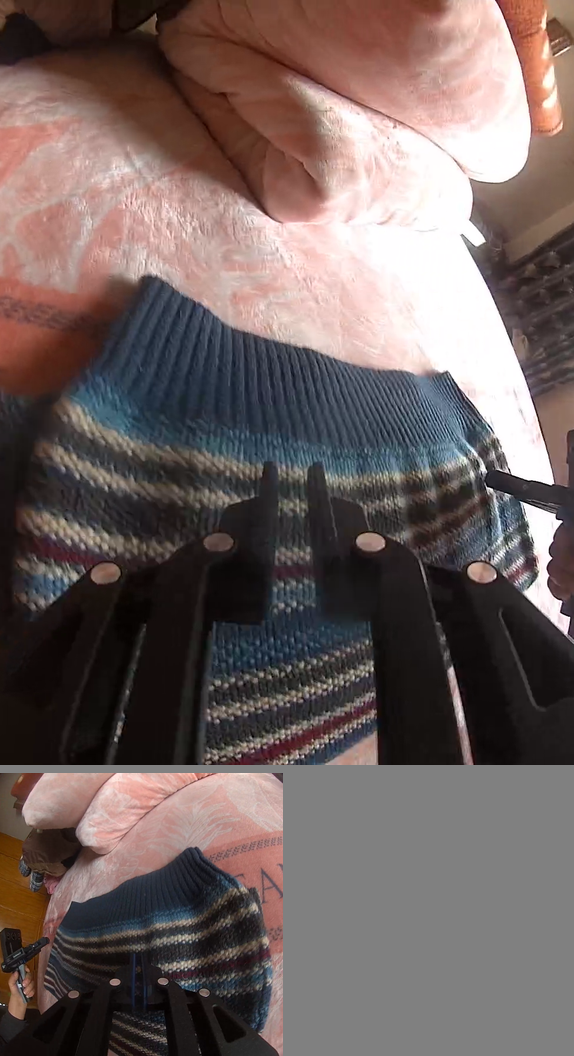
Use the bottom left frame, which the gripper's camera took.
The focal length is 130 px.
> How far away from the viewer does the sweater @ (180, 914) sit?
14 cm
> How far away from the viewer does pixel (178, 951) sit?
12 cm
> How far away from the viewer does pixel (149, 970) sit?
9 cm
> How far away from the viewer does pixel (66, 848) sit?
52 cm
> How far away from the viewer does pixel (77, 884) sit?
42 cm
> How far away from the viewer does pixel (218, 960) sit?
9 cm
